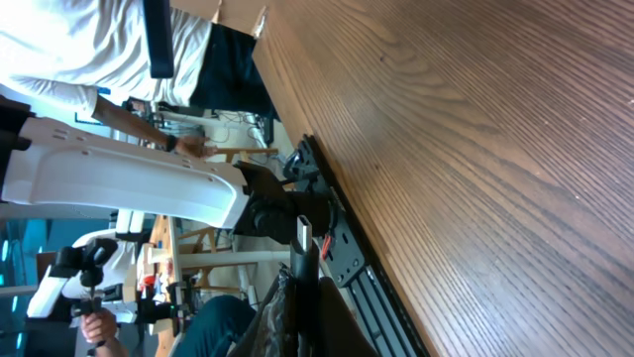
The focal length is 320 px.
What's the range from the camera to pixel (574, 156)? Report lengths in centimeters. Number only. Answer: 24.4
What is the distance between the camera and pixel (150, 268)? Report lengths in centimeters. Number only. Answer: 170.9
i need the depth for pixel (179, 201)
Report lengths in centimeters. Number only. Answer: 31.1
